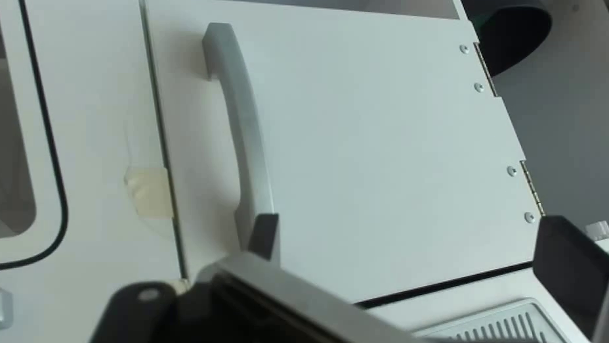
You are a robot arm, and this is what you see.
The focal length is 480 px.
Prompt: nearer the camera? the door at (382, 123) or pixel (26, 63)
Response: Pixel (26, 63)

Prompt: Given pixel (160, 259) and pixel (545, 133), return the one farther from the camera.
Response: Pixel (545, 133)

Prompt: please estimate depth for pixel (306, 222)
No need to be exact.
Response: Around 25 cm

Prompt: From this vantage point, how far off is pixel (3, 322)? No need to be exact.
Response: Around 18 cm

